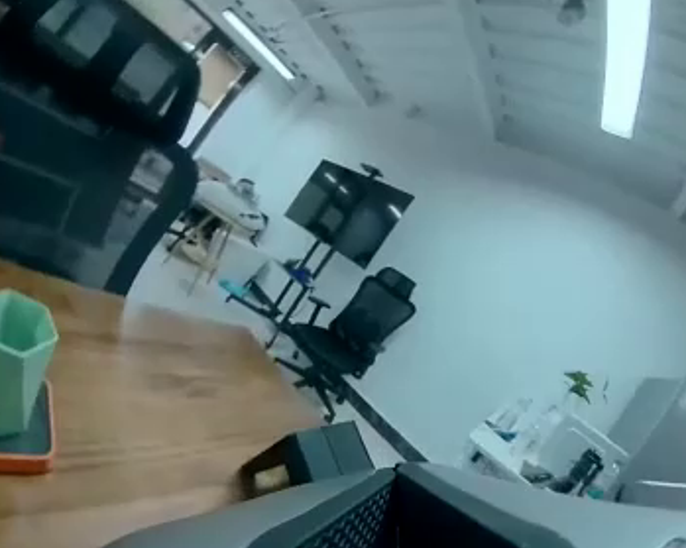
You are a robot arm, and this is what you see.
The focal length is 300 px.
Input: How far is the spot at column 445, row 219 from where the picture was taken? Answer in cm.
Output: 231.3 cm.
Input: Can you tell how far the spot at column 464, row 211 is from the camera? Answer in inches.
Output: 88.1 in.
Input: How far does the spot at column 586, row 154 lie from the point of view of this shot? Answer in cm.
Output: 179.4 cm.
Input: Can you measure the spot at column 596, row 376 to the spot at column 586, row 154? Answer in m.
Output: 1.690 m.
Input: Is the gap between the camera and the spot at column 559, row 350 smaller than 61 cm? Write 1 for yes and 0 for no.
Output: 0
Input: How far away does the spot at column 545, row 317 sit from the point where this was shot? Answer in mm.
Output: 1636 mm.
